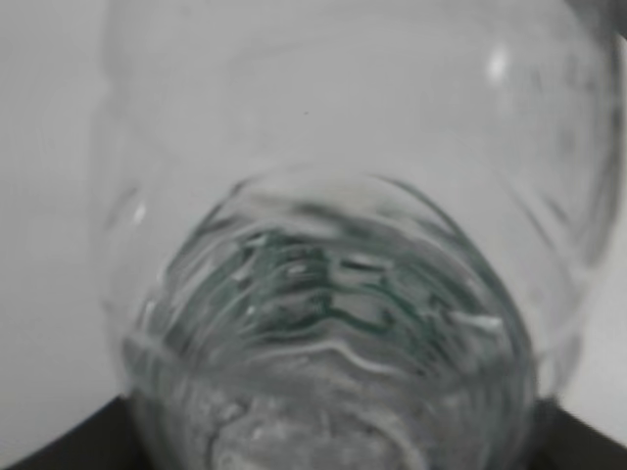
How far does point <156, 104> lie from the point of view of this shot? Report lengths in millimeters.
308mm

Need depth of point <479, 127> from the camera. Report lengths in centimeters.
31.2cm

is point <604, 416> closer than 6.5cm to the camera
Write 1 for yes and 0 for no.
0

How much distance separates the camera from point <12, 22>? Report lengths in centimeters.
40.0cm

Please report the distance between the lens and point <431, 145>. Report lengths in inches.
11.7in

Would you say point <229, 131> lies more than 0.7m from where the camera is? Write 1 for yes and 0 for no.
0

